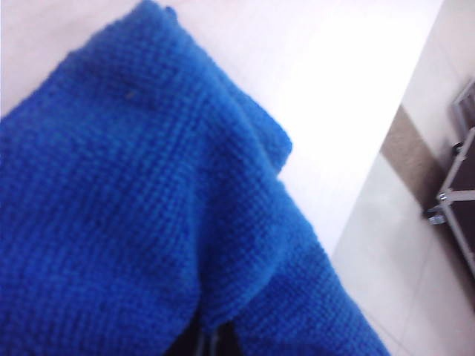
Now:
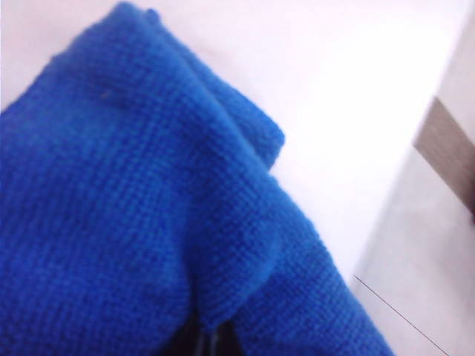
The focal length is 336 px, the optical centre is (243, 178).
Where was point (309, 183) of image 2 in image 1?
[313, 140]
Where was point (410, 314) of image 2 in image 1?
[366, 302]
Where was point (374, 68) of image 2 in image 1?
[370, 39]
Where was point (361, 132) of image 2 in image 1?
[358, 97]
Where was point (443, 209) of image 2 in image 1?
[398, 204]
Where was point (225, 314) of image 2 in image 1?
moved
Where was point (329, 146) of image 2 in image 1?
[330, 107]
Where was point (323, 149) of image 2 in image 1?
[325, 109]
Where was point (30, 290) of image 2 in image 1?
moved
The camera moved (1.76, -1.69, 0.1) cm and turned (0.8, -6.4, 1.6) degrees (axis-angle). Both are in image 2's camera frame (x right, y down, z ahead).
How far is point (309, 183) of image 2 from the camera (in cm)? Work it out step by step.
In image 1: (313, 140)
Lens distortion: small
With the camera's turn undone = (313, 140) rotated by (-0.8, 6.4, -1.6) degrees = (352, 141)
Disparity in x = 352 - 309 = 43 px
Pixels from centre = 352 - 243 = 109 px
Depth = (focal length · move right - pixels from centre · move ahead) / disparity = (336 · 1.76 - 109 · 0.1) / 43 = (591.36 - 10.9) / 43 = 580.46 / 43 = 13.5 cm
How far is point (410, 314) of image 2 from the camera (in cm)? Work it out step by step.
In image 1: (366, 302)
Lens distortion: small
With the camera's turn undone = (366, 302) rotated by (-0.8, 6.4, -1.6) degrees = (415, 310)
Disparity in x = 415 - 410 = 5 px, too small to triangulate
Estimated depth ≈ 122.6 cm
